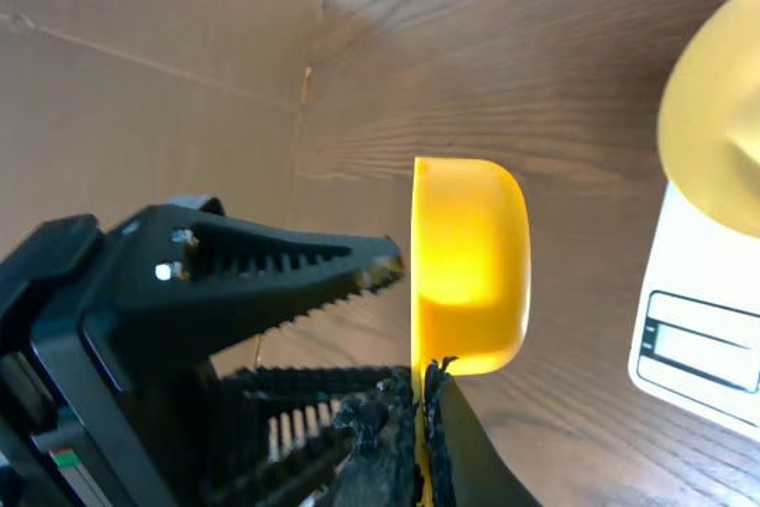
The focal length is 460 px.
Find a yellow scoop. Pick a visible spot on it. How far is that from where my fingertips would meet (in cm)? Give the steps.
Where the fingertips would meet: at (405, 418), depth ≈ 9.5 cm
Yellow scoop: at (469, 209), depth ≈ 10.9 cm
Forward = object depth - fingertip depth = 10.9 - 9.5 = 1.4 cm
Right of the fingertips ≈ 1.5 cm
Down from the fingertips ≈ -4.5 cm
Distance = sqrt(forward^2 + right^2 + down^2) = sqrt(1.4^2 + 1.5^2 + (-4.5)^2) = 4.9 cm
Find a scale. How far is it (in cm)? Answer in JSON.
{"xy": [746, 351], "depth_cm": 22.8}
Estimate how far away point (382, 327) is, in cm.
54.2
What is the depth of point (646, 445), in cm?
28.0
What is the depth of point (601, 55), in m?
0.34
